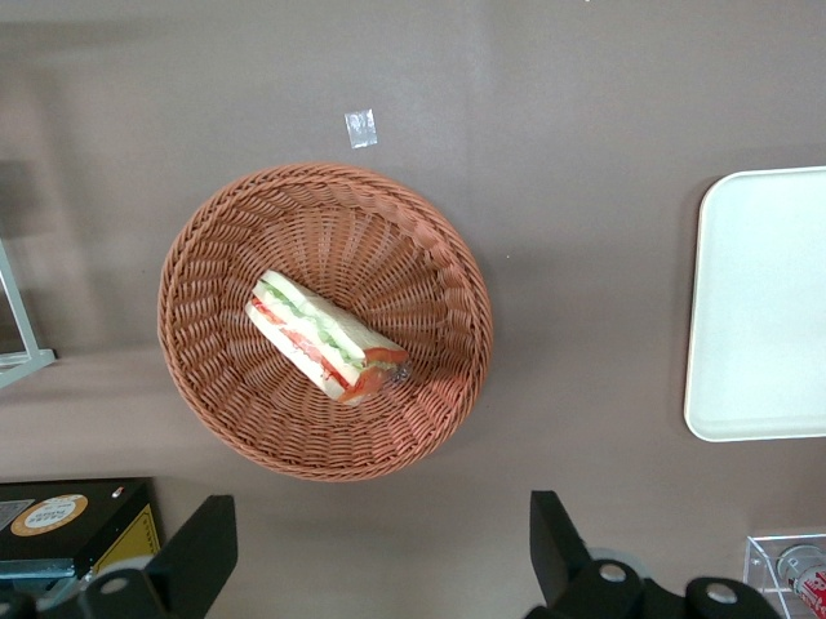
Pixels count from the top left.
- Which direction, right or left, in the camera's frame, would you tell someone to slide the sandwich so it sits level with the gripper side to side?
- right
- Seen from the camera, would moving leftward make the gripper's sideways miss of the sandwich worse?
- no
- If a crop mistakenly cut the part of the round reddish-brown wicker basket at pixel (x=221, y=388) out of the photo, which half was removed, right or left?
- left
